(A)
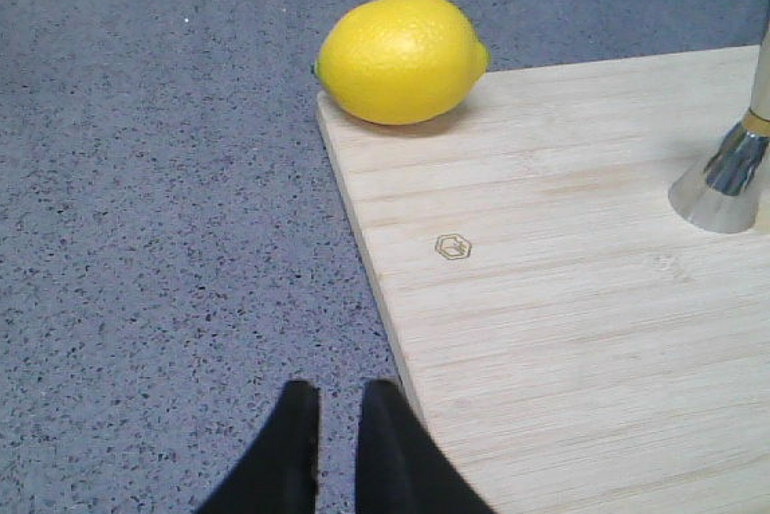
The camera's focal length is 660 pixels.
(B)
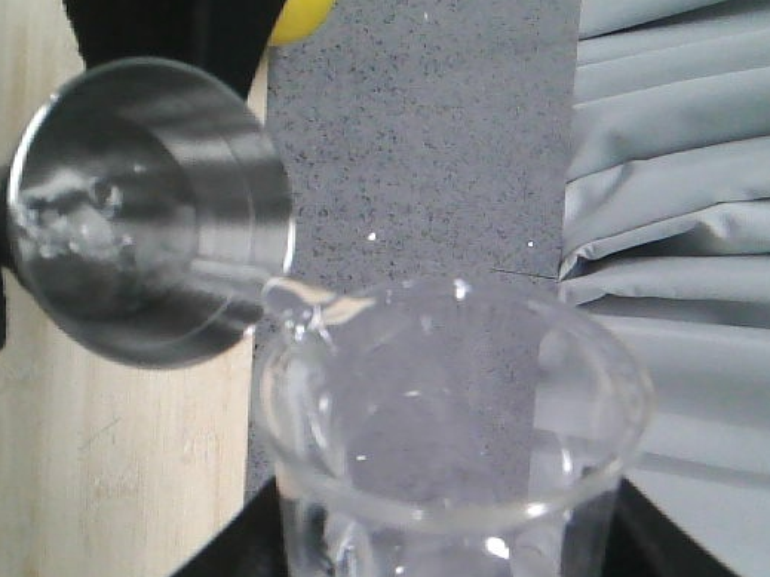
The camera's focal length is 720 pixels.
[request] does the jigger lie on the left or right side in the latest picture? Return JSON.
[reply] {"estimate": "left"}
